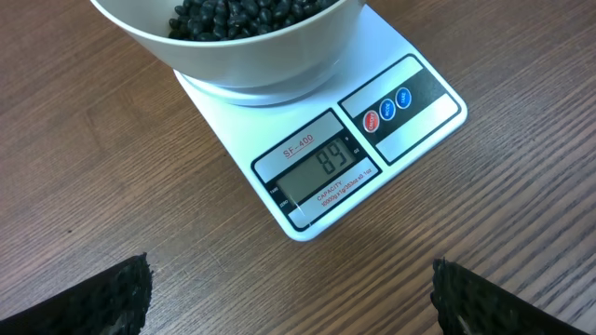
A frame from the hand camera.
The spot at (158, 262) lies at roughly eight inches from the camera.
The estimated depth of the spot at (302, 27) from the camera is five inches.
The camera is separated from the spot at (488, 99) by nine inches.
